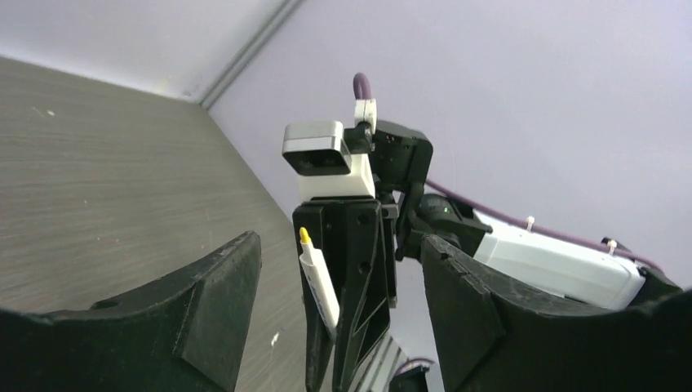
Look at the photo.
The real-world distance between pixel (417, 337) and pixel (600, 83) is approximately 62.3 centimetres.
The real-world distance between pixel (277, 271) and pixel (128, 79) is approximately 48.8 centimetres.
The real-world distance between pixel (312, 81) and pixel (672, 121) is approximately 69.2 centimetres.
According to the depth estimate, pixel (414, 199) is 33.3 centimetres from the camera.
